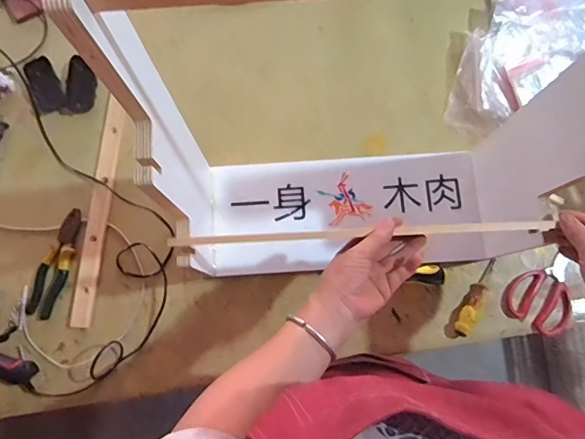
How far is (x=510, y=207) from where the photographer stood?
2.100ft

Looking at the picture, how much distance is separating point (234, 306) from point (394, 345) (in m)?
0.28

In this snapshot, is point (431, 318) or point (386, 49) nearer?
point (431, 318)

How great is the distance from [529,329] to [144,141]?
2.256 feet

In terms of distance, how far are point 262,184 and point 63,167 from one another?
370 mm

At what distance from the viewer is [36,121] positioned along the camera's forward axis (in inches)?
32.26

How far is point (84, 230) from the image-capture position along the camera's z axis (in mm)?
772

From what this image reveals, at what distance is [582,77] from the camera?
2.040 feet

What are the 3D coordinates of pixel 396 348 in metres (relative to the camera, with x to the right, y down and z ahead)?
(0.176, 0.219, 0.744)

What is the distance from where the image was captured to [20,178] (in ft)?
2.63

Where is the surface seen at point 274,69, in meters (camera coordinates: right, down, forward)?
(-0.035, -0.292, 0.852)

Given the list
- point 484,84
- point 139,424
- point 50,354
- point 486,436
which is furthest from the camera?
point 139,424

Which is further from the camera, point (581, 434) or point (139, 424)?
point (139, 424)

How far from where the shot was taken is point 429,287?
0.76 metres

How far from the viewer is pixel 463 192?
0.78 metres

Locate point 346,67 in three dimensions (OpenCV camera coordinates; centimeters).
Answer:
(10.2, -28.9, 83.2)

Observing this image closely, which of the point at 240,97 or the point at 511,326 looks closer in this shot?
the point at 511,326

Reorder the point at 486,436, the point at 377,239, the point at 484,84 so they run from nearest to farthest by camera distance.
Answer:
the point at 486,436
the point at 377,239
the point at 484,84

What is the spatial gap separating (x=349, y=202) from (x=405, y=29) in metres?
0.36

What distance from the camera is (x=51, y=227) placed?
77.8 cm

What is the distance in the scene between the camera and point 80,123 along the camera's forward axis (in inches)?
31.99

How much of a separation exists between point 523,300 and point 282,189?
18.00 inches

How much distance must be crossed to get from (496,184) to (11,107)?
87.2cm
